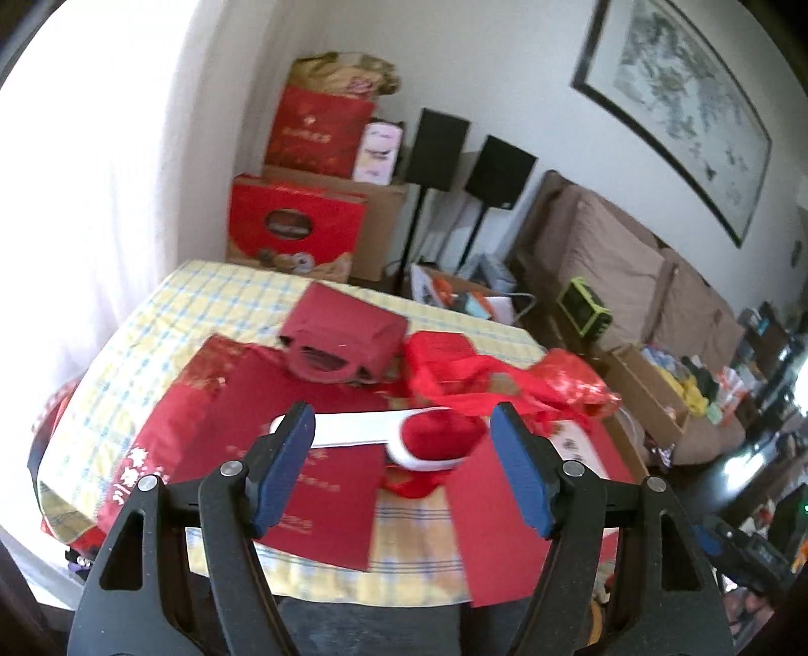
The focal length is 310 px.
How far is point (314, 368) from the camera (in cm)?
25.5
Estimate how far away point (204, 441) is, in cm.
17.7
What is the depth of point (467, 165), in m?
1.03
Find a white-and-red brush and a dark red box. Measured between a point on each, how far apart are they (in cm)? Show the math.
White-and-red brush: pixel (404, 433), depth ≈ 24.0 cm
Dark red box: pixel (343, 338), depth ≈ 28.0 cm
Gap in the image plane ≈ 9.3 cm
Depth gap = 28.0 − 24.0 = 4.0 cm
Straight-line distance = √(gap in the image plane² + depth gap²) = √(9.3² + 4.0²) = 10.1 cm
